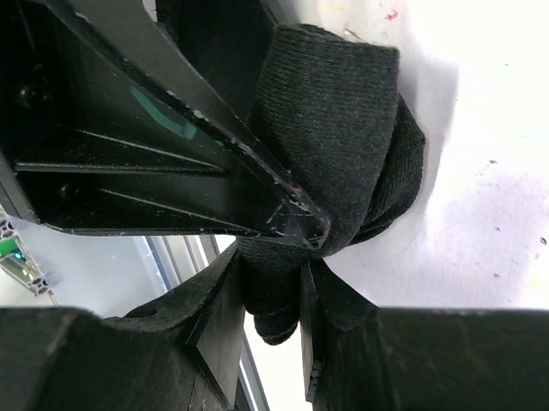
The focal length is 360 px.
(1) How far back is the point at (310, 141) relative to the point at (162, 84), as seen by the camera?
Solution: 2.6cm
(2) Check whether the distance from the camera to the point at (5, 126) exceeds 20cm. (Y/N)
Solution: N
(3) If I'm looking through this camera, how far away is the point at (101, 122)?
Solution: 8.9cm
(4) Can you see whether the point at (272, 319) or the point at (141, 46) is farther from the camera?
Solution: The point at (272, 319)
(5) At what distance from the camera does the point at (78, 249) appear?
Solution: 43.0cm
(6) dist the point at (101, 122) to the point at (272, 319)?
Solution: 8.2cm
